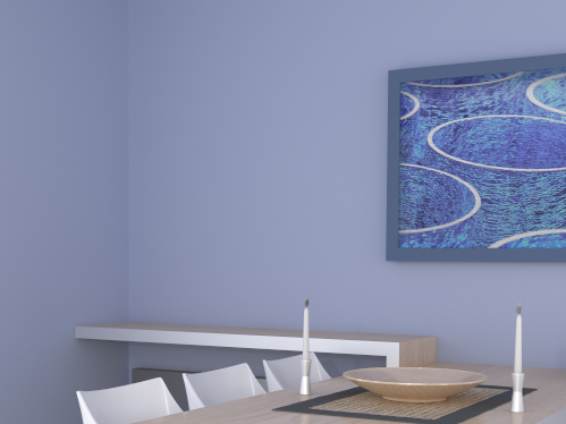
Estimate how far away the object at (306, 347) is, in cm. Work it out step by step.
Edges: (305, 298), (305, 395)
True size: about 34.6 cm
Size in pixels = 395 - 298 = 97 px
Focal length: about 1010 px
Depth = focal length * true size / size in pixels = 1010 * 34.6 / 97 = 360.3 cm
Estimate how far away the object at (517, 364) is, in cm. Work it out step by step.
Edges: (518, 304), (517, 412)
True size: about 34.4 cm
Size in pixels = sqrt((518 - 517)^2 + (412 - 304)^2) = 108 px
Depth = focal length * true size / size in pixels = 1010 * 34.4 / 108 = 321.7 cm
